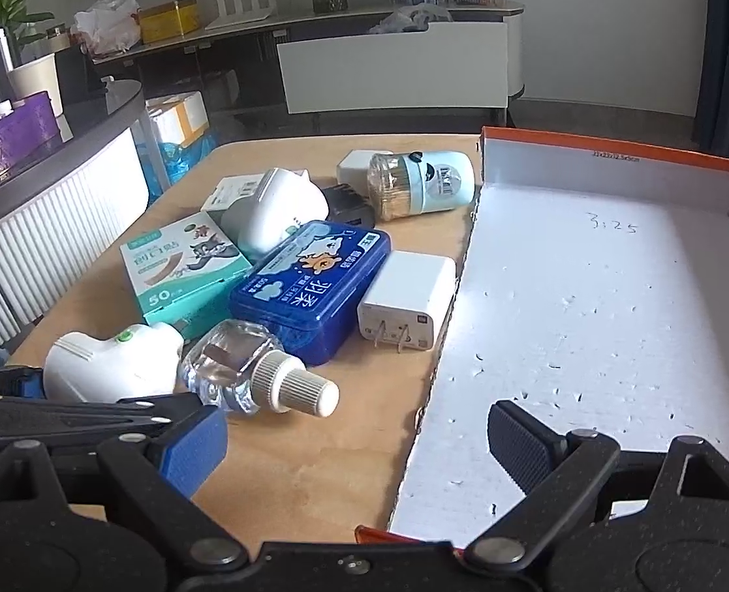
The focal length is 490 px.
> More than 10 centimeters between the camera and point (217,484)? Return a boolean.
True
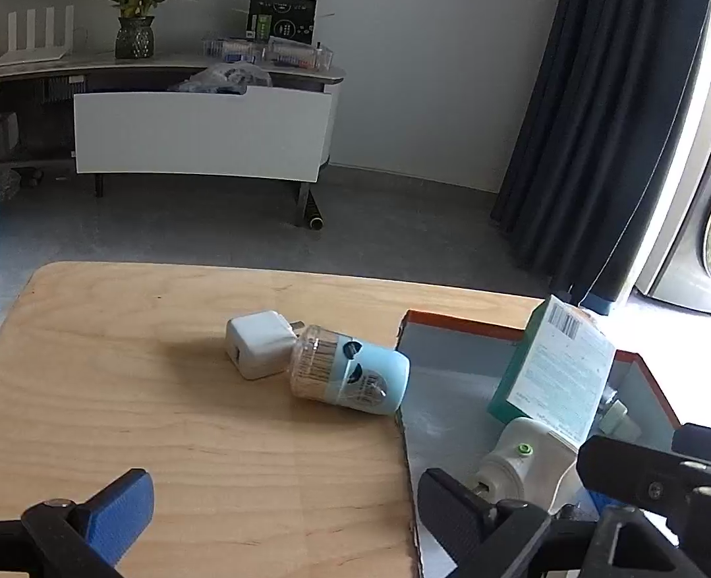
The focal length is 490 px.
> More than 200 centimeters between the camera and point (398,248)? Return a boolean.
False
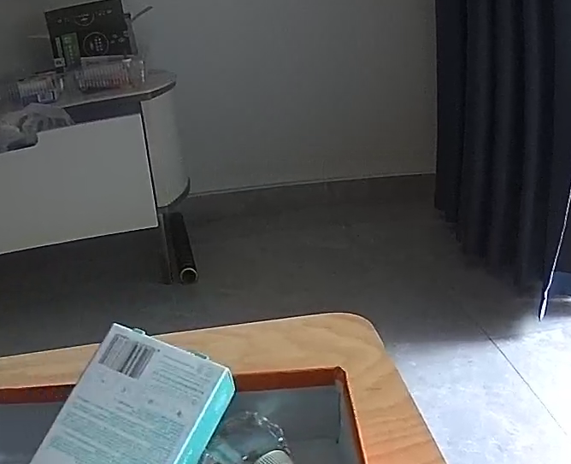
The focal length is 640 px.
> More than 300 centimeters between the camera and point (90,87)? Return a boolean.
False
